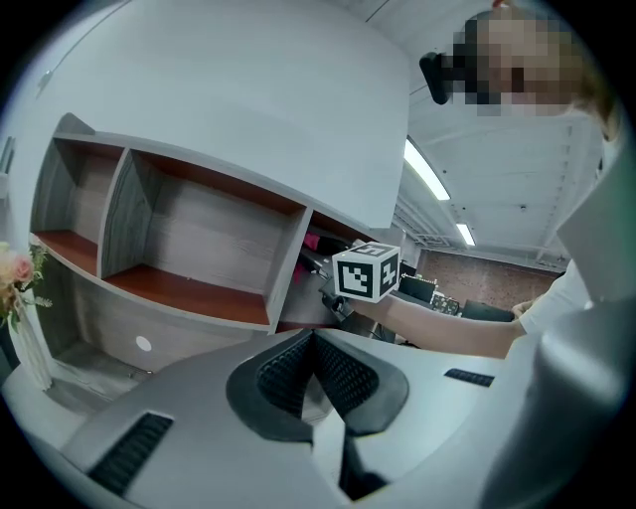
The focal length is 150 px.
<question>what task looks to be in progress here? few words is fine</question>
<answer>Unclear, maybe setting up handheld grippers</answer>
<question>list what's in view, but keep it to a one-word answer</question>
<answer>Gripper, shelves, marker cube, person, flowers, ceiling lights; in one word: workspace</answer>
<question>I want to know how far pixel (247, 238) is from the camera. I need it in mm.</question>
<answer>316 millimeters</answer>
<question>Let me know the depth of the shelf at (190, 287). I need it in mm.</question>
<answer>238 millimeters</answer>
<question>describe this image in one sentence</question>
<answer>A fisheye view over black ribbed gripper fingers shows a grey wood shelving unit with red-brown boards, a person's arm by a cube with black and white markers, and flowers at the left edge.</answer>
